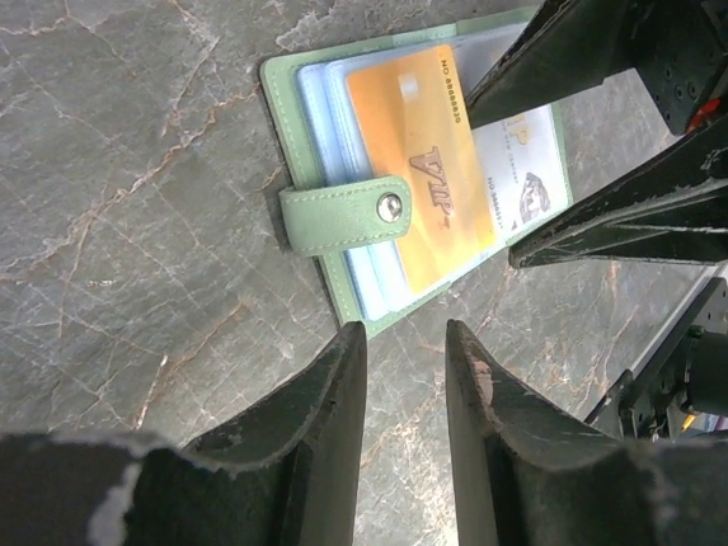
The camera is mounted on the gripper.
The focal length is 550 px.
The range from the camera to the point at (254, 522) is 52 mm.
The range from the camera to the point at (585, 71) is 213 mm.
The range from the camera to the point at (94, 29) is 150 mm.
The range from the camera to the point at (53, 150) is 146 mm.
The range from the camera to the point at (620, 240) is 191 mm.
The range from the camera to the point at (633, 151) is 347 mm.
